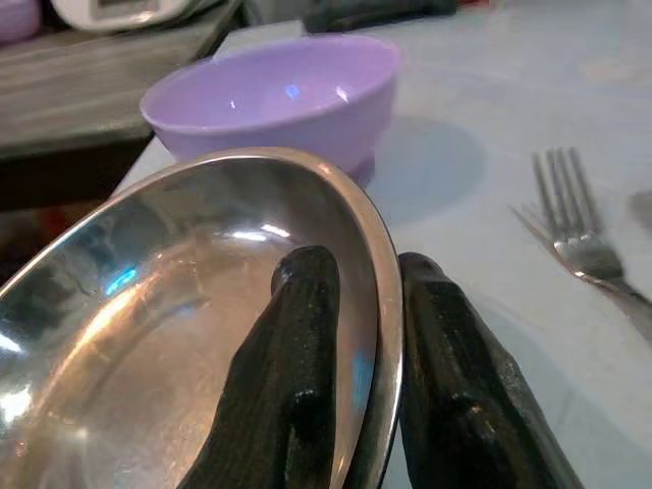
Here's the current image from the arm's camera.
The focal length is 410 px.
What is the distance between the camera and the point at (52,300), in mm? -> Maybe 158 millimeters.
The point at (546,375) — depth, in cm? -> The camera is 13.1 centimeters from the point at (546,375).
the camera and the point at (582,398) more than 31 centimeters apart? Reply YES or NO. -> NO
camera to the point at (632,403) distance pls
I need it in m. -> Estimated at 0.120 meters.
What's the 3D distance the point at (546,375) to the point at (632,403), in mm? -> Roughly 22 millimeters in a straight line.
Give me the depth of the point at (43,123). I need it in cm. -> The camera is 40.3 centimeters from the point at (43,123).
